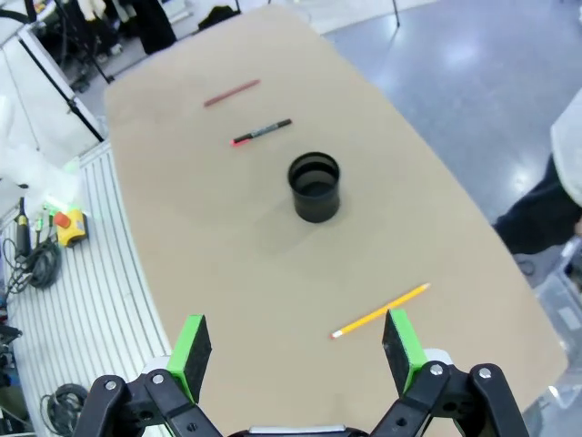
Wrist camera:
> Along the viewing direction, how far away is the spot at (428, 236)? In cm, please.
Depth: 54.1cm.
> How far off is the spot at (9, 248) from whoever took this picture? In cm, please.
Close to 81.6cm.
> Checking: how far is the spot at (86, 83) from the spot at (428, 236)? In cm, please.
About 293.8cm apart.
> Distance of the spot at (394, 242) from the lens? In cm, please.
The depth is 54.6cm.
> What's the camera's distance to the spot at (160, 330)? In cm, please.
It's 67.3cm away.
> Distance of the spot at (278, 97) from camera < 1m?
yes
